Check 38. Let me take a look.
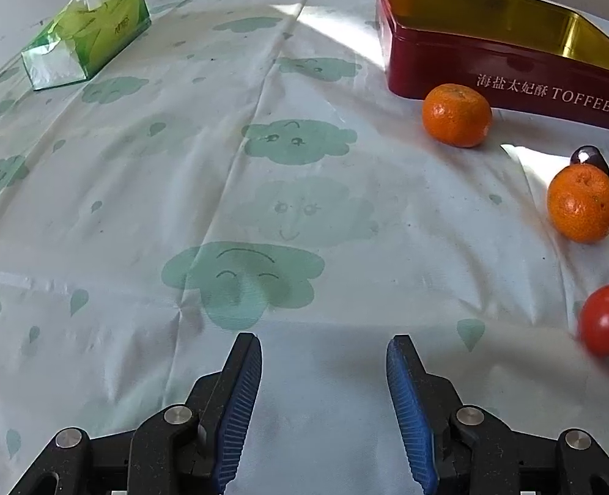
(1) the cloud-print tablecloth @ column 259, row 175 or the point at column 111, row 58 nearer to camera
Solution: cloud-print tablecloth @ column 259, row 175
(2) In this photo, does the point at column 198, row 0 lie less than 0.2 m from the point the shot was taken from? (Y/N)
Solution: N
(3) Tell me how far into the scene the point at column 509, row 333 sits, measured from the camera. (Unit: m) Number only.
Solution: 0.135
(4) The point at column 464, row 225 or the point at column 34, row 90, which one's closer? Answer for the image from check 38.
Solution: point at column 464, row 225
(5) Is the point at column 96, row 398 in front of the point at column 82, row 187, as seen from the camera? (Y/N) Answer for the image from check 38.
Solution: Y
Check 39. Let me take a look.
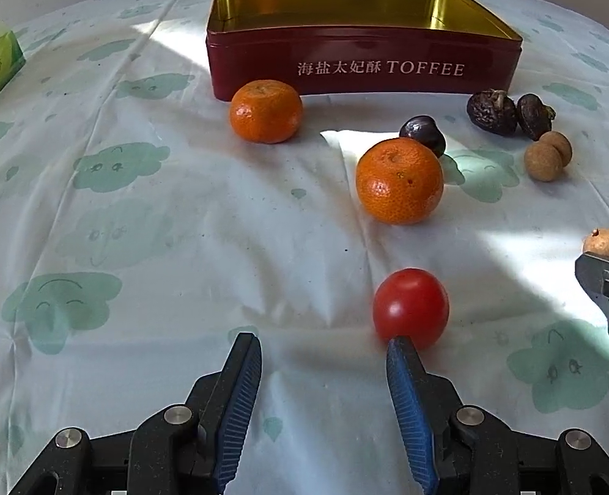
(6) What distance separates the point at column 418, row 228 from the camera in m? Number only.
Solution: 0.175
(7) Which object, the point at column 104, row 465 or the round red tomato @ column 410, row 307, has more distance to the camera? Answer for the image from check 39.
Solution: round red tomato @ column 410, row 307
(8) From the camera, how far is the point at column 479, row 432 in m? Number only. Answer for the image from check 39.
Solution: 0.069
